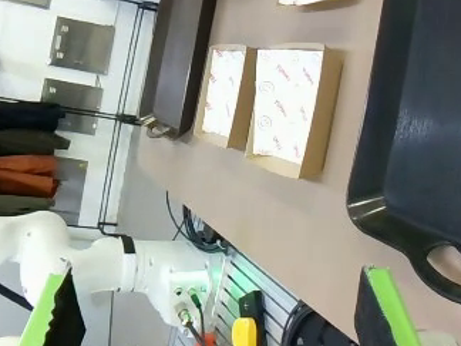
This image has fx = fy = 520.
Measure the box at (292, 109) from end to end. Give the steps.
Physical size ≈ 15.0 cm
Opposite edges: (283, 176), (302, 45)
Size in the image = √((302 - 283)² + (176 - 45)²) = 132 px
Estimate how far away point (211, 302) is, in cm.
102.5
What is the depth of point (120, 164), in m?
4.29
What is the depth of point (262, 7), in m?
0.72
